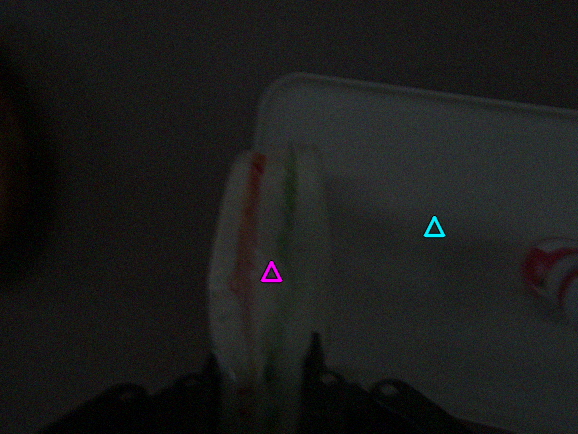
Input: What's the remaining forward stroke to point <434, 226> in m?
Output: 0.127 m
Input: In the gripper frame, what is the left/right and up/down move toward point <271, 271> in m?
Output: Right: 0.004 m, up: 0.038 m
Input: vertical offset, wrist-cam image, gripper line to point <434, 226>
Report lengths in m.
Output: Up: 0.028 m
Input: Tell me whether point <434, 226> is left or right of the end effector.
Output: Right
